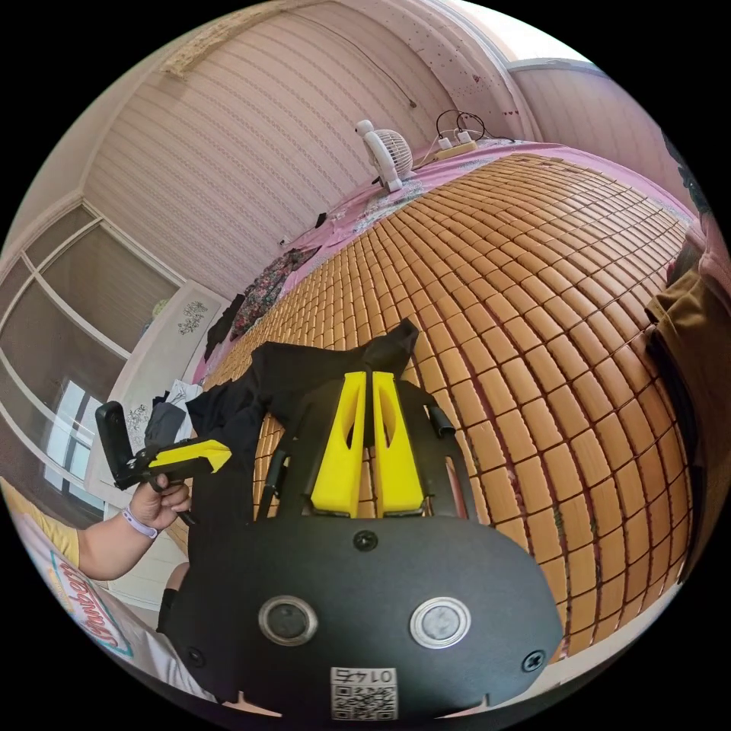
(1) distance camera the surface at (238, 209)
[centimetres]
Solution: 120.2 cm
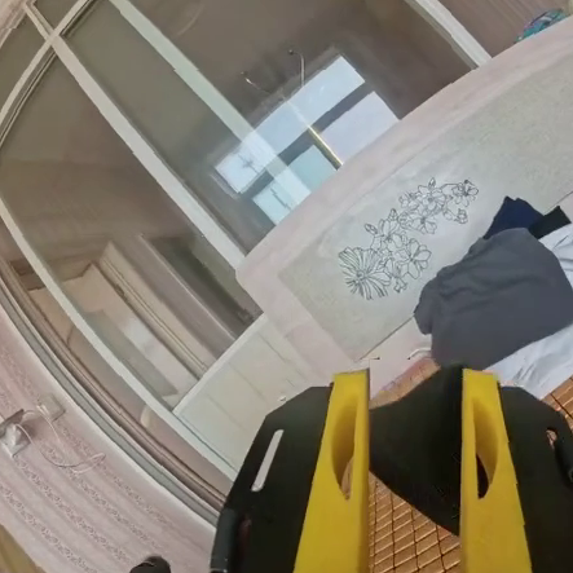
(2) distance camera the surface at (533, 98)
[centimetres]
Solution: 77.6 cm
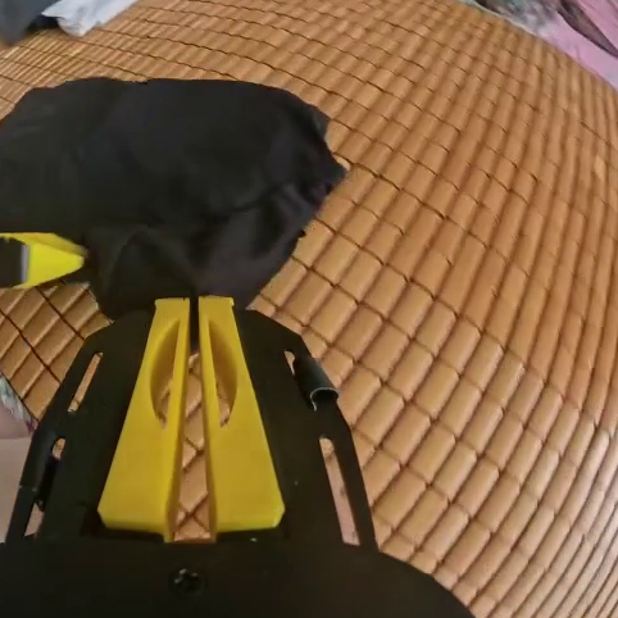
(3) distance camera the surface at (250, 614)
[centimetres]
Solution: 4.1 cm
